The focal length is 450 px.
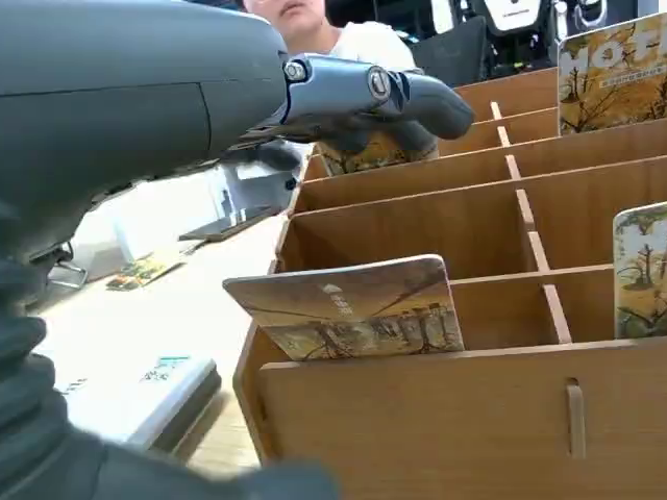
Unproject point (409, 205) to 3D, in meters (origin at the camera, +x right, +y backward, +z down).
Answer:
(0.032, -0.188, -0.019)

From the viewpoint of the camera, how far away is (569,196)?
0.560 ft

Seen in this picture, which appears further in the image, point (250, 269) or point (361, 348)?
point (250, 269)

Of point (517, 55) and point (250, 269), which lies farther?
point (517, 55)

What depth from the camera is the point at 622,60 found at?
16.0 centimetres

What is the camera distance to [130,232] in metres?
0.583

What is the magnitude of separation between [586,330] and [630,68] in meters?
0.102

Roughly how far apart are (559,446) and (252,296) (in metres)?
0.099

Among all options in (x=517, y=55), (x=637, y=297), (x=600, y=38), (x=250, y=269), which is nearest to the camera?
(x=637, y=297)

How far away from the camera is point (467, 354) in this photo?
0.125 metres

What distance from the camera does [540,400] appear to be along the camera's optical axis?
0.124 m

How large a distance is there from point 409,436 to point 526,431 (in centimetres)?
3.5

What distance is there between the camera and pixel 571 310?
0.139 m

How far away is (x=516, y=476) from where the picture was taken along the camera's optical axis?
0.443 ft

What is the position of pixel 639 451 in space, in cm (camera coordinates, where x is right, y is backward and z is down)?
(8.7, -12.2, 5.8)

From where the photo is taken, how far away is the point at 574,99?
0.573 ft

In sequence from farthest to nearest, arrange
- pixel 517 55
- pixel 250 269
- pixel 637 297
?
pixel 517 55, pixel 250 269, pixel 637 297

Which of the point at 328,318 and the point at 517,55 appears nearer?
the point at 328,318

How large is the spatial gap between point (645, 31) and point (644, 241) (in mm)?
98

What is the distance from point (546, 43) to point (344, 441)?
7.156 ft

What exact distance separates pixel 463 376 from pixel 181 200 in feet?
1.999

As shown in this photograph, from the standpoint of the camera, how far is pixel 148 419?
21.0 cm

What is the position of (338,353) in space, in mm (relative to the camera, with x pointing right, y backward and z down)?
(1, -135, 31)
